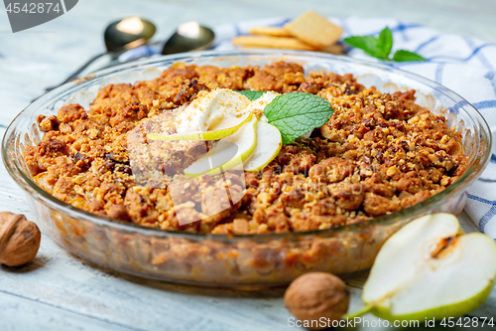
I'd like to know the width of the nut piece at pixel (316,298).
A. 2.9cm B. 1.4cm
A. 2.9cm
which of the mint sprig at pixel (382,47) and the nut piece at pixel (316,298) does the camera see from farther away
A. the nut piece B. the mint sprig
B. the mint sprig
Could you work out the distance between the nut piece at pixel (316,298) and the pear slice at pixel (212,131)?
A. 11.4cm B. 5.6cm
A. 11.4cm
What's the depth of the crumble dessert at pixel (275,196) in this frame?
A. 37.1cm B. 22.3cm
A. 37.1cm
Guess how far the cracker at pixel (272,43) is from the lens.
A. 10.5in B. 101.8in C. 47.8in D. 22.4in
D. 22.4in
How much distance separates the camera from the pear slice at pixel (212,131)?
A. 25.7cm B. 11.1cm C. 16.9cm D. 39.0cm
D. 39.0cm
